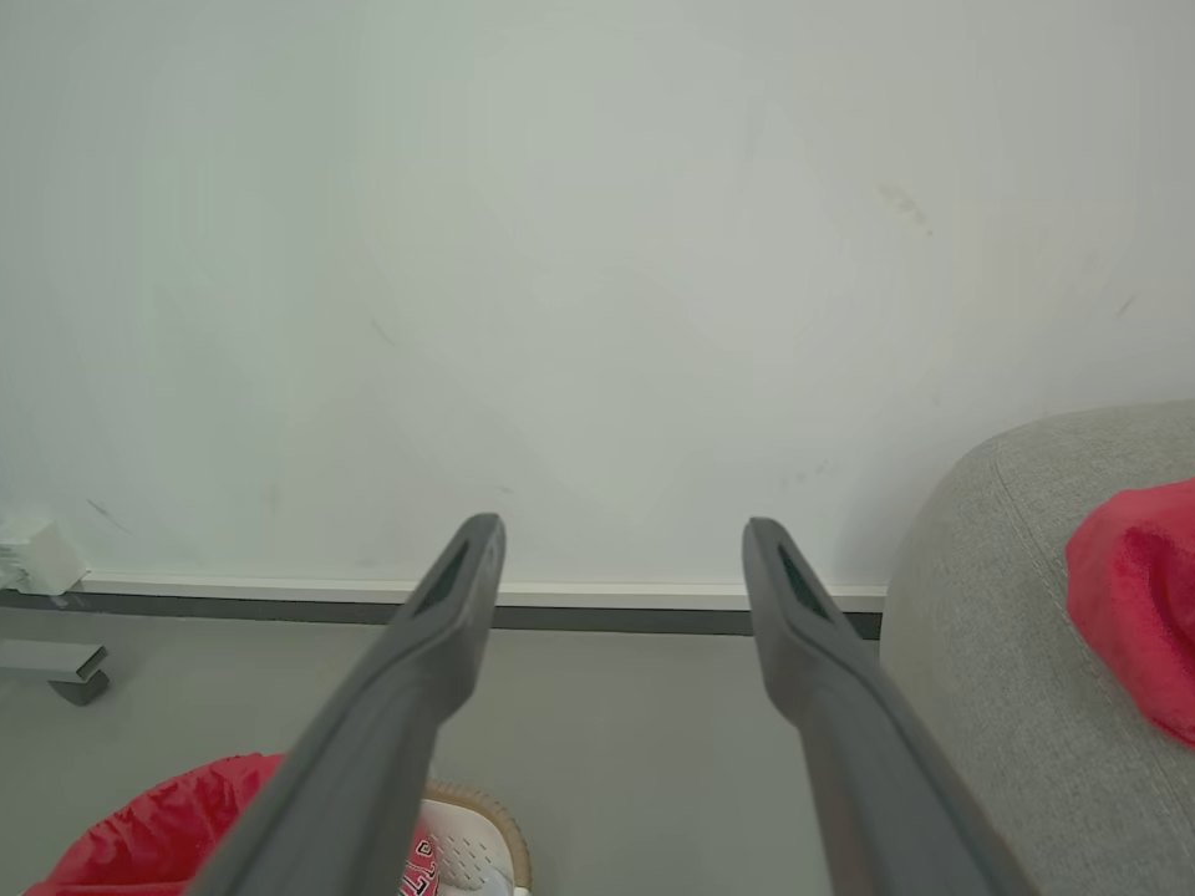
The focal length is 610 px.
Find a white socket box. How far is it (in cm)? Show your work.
Position in the image: (29, 554)
Endpoints: (6, 521), (60, 597)
Size in pixels = sqrt((60 - 6)**2 + (597 - 521)**2) = 93 px
Real size ~ 11.8 cm
Distance = focal length * real size / size in pixels = 610 * 11.8 / 93 = 77.4 cm
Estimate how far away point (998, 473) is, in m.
0.333
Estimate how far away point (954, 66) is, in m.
0.362
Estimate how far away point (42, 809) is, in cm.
59.9
